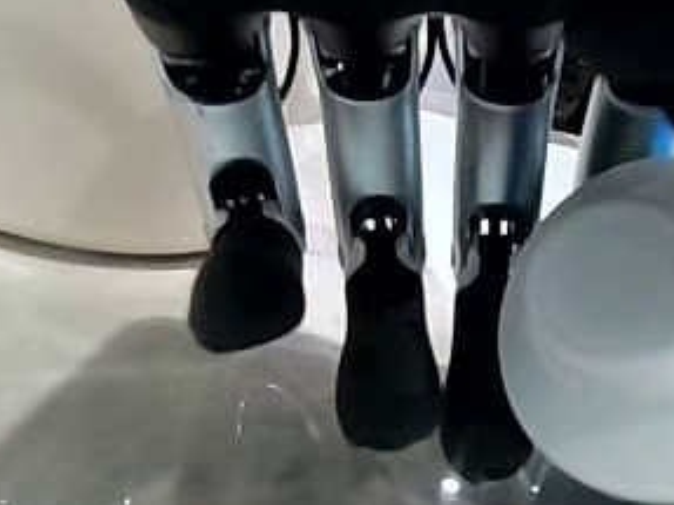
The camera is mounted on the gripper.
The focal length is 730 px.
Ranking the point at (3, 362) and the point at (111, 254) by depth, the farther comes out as the point at (111, 254).
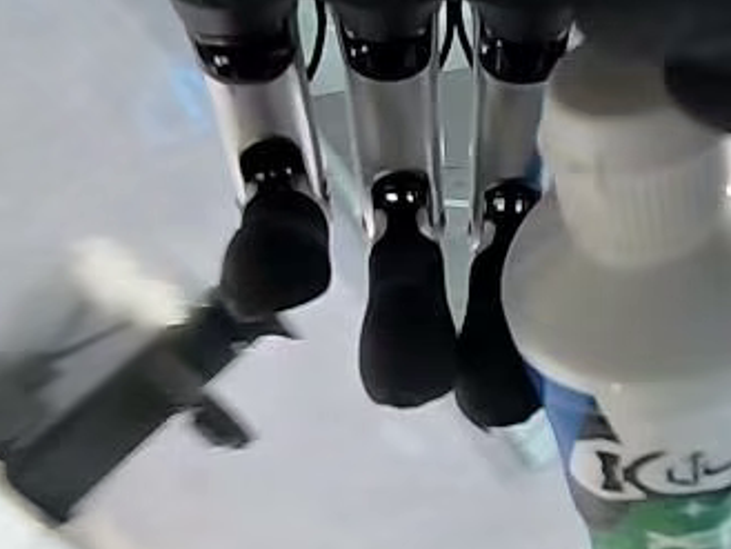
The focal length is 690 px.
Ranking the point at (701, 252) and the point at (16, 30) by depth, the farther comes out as the point at (16, 30).
